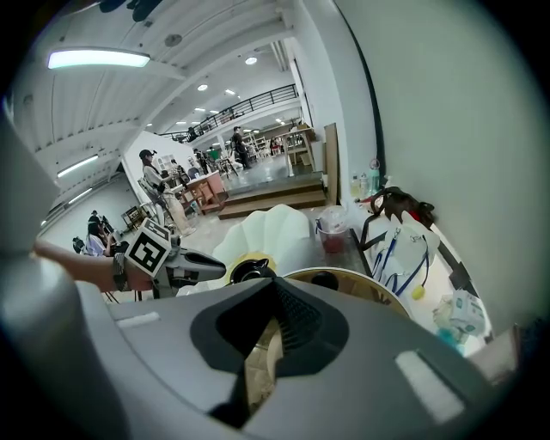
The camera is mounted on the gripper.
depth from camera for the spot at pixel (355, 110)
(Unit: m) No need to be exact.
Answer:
0.71 meters
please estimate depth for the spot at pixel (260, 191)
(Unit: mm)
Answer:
2364 millimeters
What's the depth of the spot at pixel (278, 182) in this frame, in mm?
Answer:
2405 millimeters
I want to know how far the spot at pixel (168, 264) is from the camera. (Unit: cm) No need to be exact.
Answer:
18 centimeters
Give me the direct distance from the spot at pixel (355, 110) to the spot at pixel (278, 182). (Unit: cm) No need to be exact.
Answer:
179 centimeters
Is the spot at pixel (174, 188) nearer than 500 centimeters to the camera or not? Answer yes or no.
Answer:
Yes
